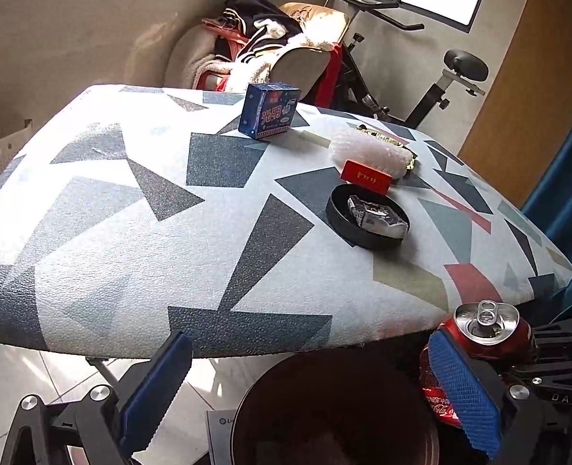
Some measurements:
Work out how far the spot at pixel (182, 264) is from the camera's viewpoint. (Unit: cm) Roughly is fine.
22 centimeters.
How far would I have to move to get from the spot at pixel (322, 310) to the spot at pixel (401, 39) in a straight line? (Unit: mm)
1609 millimeters.
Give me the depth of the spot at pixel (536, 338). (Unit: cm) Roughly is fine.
17 centimeters.
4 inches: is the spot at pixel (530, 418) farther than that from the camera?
No.
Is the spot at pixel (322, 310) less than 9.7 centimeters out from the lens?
No.
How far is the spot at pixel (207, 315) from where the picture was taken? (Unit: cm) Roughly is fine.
19 centimeters.
